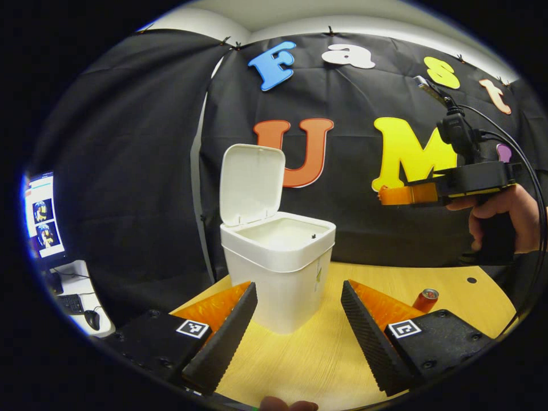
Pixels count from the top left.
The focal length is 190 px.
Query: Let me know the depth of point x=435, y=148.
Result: 0.424 metres
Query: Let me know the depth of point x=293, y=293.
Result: 0.286 metres
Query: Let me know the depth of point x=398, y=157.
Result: 0.497 metres
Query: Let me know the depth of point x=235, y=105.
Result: 0.713 metres
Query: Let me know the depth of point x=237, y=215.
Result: 0.380 metres
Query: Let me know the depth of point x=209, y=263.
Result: 0.894 metres
